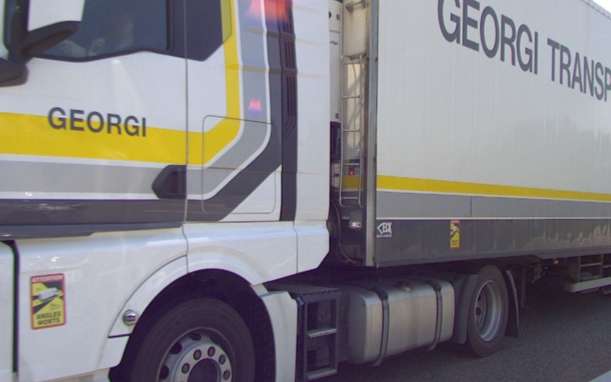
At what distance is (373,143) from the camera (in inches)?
189

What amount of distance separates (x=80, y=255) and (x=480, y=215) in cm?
390

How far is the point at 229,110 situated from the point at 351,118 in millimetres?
1180

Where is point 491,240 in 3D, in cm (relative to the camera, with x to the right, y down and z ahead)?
(175, 46, 568)

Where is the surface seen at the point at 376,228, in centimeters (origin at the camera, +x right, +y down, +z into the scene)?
(57, 30, 476)

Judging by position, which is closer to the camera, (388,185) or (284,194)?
(284,194)

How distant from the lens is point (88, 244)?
2905 millimetres

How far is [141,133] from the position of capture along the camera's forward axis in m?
3.05

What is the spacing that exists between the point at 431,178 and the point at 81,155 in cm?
304

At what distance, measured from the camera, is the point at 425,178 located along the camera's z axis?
16.1ft

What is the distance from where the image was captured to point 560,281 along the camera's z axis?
8434 millimetres

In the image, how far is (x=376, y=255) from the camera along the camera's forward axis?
467 centimetres

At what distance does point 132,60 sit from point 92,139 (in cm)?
46

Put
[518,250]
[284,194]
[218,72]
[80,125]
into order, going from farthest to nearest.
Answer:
[518,250] > [284,194] > [218,72] > [80,125]

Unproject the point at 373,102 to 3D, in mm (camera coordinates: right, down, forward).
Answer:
(553, -702, 4831)

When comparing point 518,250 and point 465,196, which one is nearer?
point 465,196

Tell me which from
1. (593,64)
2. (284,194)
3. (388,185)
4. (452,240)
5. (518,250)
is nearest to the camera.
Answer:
(284,194)

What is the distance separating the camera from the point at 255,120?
3.68 meters

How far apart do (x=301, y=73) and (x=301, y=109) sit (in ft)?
0.83

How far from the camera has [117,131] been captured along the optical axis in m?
2.97

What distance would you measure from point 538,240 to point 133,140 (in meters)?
4.93

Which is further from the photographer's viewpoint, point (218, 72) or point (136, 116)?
point (218, 72)

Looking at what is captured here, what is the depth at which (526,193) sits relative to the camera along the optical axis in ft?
20.7
